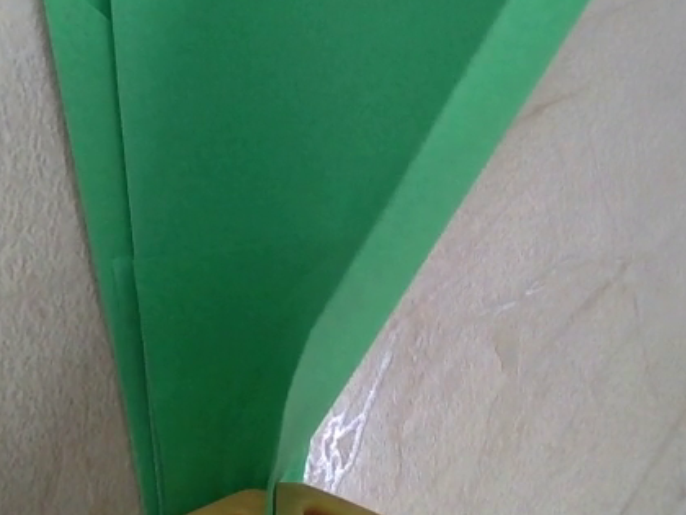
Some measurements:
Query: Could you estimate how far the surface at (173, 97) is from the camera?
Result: Roughly 8.6 centimetres
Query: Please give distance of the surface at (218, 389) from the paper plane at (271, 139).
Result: Roughly 3.6 centimetres
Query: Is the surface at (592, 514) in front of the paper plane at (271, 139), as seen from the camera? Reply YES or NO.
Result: NO
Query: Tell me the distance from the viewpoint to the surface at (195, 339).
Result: Roughly 8.7 centimetres
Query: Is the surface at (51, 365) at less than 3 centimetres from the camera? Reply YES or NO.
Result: NO
